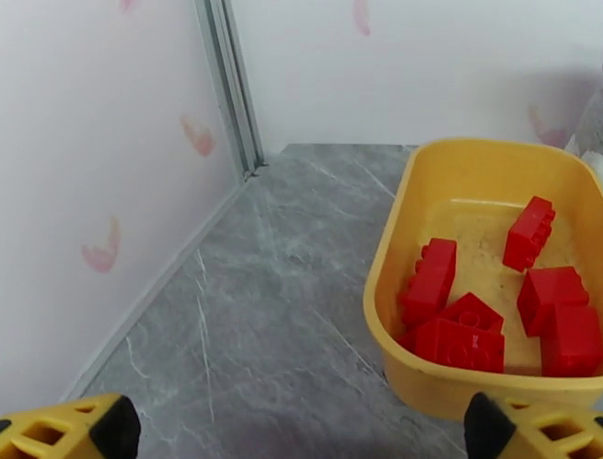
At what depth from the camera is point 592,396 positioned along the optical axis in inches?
4.92

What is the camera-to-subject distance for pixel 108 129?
0.335 metres

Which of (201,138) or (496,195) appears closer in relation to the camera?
(496,195)

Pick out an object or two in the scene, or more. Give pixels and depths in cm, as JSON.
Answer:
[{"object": "yellow container", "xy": [425, 371], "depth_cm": 14.7}, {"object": "red legos", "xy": [462, 335], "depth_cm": 18.3}]

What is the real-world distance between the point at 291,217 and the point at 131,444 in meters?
0.309

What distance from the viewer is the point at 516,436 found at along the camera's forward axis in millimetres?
65

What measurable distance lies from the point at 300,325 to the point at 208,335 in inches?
2.69

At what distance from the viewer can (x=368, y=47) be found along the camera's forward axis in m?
0.423

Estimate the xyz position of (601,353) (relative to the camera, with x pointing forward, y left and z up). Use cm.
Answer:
(15.5, -16.7, -6.9)

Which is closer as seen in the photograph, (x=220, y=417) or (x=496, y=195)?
(x=220, y=417)

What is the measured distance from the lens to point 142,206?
15.30 inches

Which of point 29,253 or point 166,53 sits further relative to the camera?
point 166,53

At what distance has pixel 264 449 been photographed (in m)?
0.190

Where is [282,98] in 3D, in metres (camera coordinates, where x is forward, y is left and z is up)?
(0.503, 0.026, 0.176)

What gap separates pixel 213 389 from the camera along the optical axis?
229mm

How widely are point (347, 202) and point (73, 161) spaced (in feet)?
0.884

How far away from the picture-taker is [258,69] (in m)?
0.489

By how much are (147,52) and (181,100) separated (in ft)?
0.258
